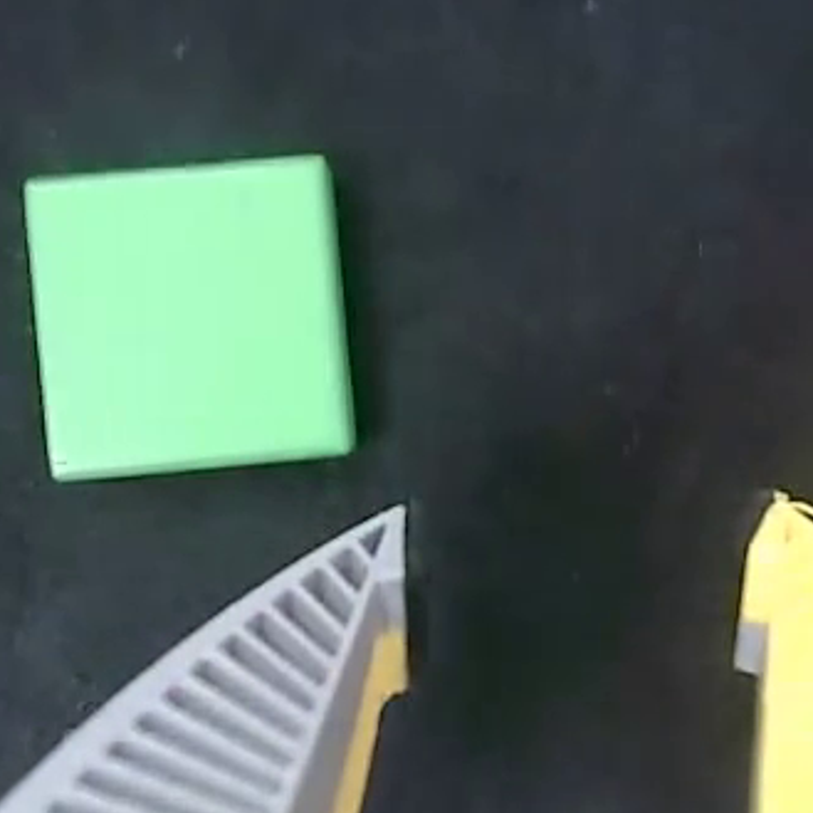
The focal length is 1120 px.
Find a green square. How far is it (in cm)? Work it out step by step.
Location: (189, 315)
Endpoints: (36, 332), (341, 304)
Size in the image = sqrt((341 - 36)^2 + (332 - 304)^2) = 306 px
Real size: about 3.5 cm
Depth = focal length * real size / size in the image = 1120 * 3.5 / 306 = 12.8 cm
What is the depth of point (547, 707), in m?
0.142
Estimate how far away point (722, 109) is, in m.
0.141
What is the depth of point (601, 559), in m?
0.142
